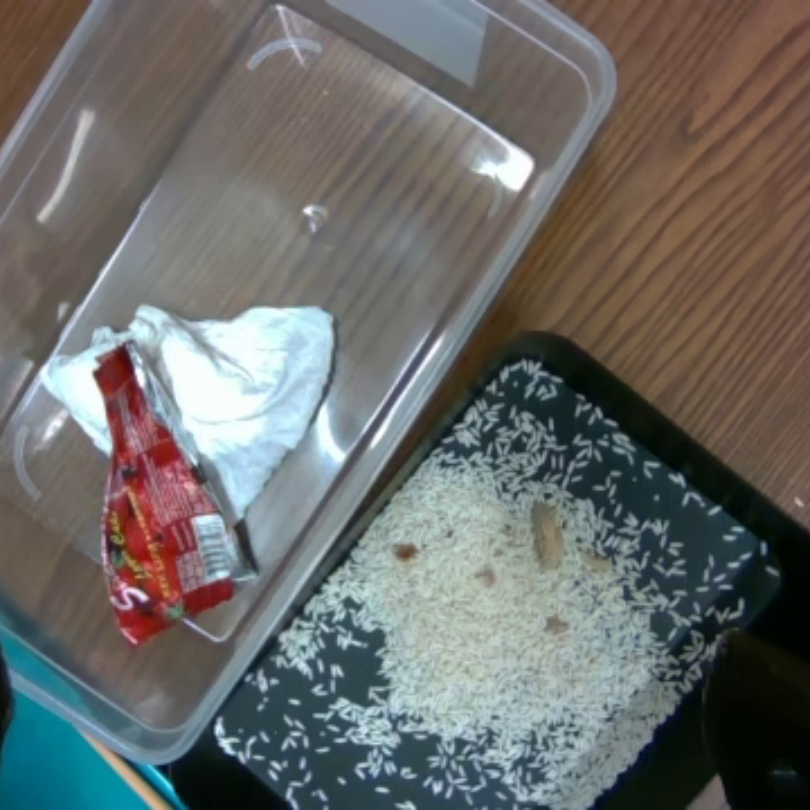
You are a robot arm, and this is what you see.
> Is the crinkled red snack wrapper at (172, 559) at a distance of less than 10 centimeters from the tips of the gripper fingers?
nope
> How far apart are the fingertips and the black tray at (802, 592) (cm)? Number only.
31.4
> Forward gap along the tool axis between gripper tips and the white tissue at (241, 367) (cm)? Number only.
25.1
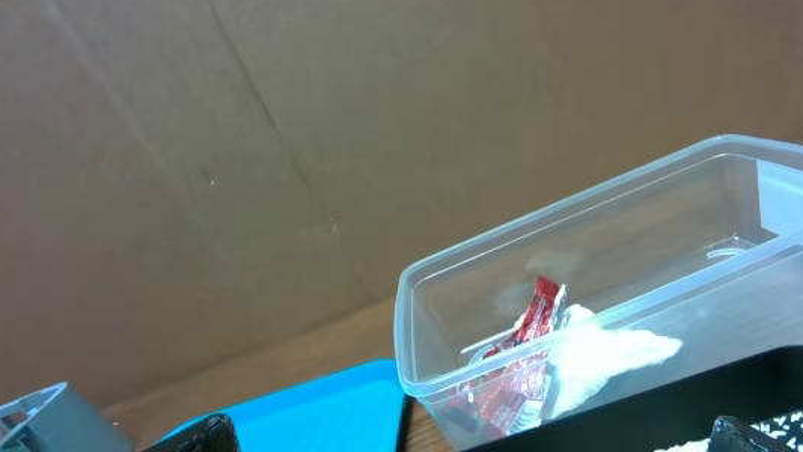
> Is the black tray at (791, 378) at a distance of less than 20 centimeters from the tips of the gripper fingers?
nope
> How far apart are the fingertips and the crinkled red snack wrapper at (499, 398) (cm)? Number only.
19.6
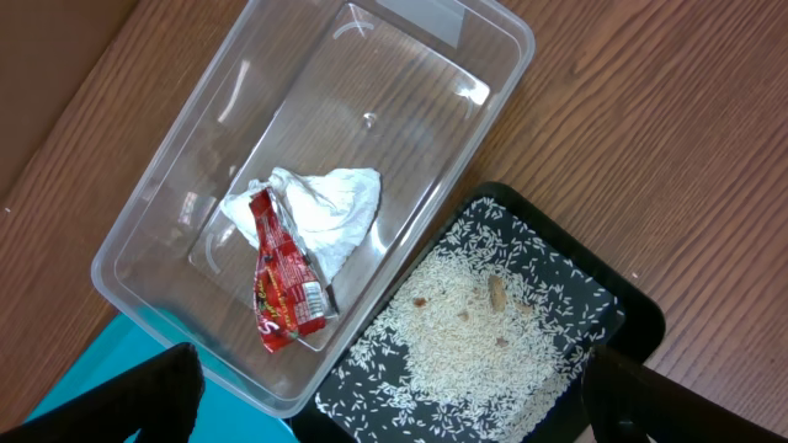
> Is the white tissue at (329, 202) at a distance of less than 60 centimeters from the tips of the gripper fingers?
yep
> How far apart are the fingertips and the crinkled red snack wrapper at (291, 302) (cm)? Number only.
26.4
